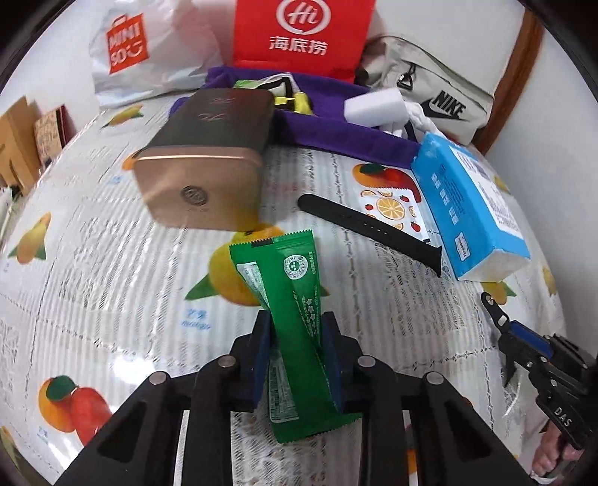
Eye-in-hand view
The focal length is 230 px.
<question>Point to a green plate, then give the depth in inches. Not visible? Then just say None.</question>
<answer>None</answer>
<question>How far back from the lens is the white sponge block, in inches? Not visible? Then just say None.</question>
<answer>8.9</answer>
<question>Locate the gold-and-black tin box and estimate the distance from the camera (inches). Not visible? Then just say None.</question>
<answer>(209, 160), 4.2 inches</answer>
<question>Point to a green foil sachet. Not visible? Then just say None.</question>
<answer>(295, 299)</answer>
